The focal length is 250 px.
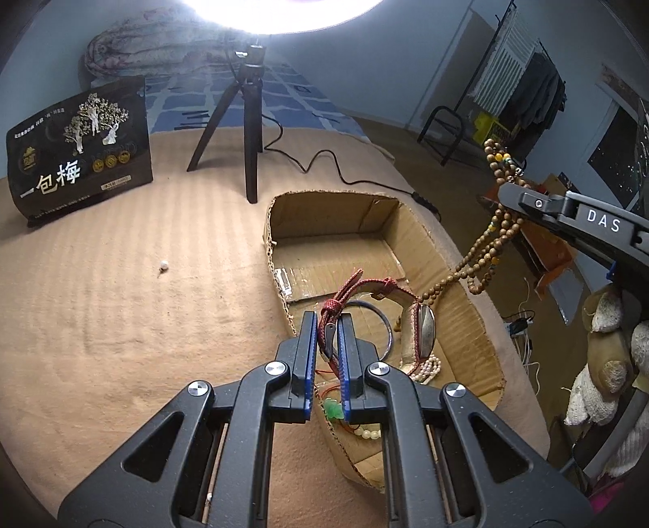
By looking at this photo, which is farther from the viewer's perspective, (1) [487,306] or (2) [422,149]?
(2) [422,149]

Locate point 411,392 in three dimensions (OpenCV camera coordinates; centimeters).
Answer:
(2.7, 4.2, 6.6)

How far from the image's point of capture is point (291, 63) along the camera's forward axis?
48.10 inches

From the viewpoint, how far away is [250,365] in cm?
19.0

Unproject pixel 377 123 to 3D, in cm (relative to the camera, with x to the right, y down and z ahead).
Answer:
(41.3, -104.4, 174.8)

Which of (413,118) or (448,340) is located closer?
(448,340)

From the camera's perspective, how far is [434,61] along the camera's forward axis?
137.6cm

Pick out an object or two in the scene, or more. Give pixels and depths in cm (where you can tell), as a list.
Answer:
- open cardboard box [458, 308]: 23.6 cm
- black snack bag [77, 150]
- tan ribbed blanket [101, 325]
- rolled quilt [162, 44]
- metal bangle [384, 319]
- black tripod [247, 122]: 26.8 cm

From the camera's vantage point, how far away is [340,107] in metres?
1.599

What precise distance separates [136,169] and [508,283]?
137.2 cm

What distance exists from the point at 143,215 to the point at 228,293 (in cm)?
15.8

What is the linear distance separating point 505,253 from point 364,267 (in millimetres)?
1289

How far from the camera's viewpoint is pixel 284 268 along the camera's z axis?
0.254 metres

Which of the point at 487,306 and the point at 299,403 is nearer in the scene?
the point at 299,403

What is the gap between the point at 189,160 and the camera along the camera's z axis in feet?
1.095

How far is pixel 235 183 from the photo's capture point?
329 mm

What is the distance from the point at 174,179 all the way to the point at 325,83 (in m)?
1.554

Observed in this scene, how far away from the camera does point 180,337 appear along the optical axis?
184 mm
